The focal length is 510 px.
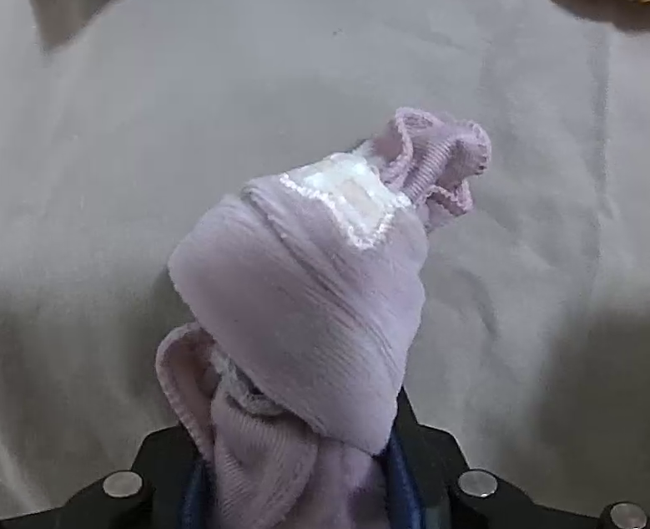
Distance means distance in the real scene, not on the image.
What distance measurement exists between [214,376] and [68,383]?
0.055 m

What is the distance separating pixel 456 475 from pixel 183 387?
52 mm

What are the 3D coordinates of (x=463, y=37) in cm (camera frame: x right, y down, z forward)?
(3.8, -6.1, 12.6)

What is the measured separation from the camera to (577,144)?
0.414 feet

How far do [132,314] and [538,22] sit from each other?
13.7 centimetres

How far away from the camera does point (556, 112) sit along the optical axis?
0.126 meters

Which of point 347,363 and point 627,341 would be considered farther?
point 627,341

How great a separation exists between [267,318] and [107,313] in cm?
5.9

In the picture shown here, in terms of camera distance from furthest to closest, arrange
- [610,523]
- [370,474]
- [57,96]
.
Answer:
[57,96]
[370,474]
[610,523]

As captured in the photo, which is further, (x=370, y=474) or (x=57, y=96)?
(x=57, y=96)

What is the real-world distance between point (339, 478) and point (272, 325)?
0.096 ft

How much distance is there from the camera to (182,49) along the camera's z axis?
12.0cm

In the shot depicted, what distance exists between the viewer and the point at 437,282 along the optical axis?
0.416 feet

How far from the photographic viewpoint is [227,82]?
0.122 metres

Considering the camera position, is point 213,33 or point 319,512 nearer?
point 319,512

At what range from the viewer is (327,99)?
0.124 meters

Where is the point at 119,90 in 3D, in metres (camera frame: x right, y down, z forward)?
(-0.053, -0.045, 0.120)

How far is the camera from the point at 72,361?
0.397ft

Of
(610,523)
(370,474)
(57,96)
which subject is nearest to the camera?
(610,523)

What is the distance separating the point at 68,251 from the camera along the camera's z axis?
12.0 centimetres

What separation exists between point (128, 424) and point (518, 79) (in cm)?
13.9

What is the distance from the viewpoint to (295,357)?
84mm

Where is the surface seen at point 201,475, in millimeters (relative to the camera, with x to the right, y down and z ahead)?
(-21, 37, 83)
